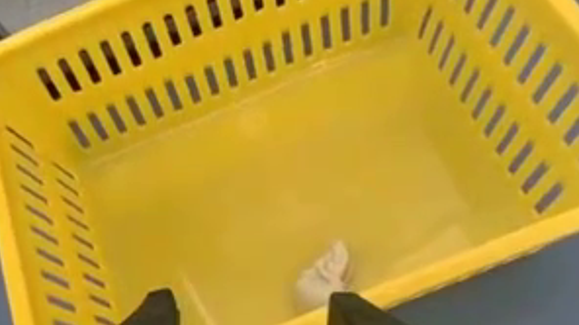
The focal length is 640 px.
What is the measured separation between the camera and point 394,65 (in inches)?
9.21

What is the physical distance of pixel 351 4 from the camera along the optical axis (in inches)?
8.68

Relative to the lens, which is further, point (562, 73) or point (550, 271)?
point (550, 271)

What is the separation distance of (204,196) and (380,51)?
0.266 feet

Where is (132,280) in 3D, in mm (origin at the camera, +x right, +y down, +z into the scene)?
(-52, 39, 202)

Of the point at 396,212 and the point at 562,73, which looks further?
the point at 396,212

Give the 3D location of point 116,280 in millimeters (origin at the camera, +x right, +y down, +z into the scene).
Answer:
(-57, 39, 201)

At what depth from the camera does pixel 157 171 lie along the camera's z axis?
221mm

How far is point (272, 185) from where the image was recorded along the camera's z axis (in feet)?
0.708

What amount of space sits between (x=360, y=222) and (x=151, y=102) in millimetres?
85

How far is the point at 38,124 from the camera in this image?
19.5cm

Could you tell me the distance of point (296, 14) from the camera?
215mm

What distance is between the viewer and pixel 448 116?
0.220m

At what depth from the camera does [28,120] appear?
19.1 centimetres

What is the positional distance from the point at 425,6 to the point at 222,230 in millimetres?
98

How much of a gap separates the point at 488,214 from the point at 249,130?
0.268ft

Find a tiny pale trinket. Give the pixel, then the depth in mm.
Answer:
(327, 275), 197 mm

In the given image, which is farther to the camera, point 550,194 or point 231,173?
point 231,173
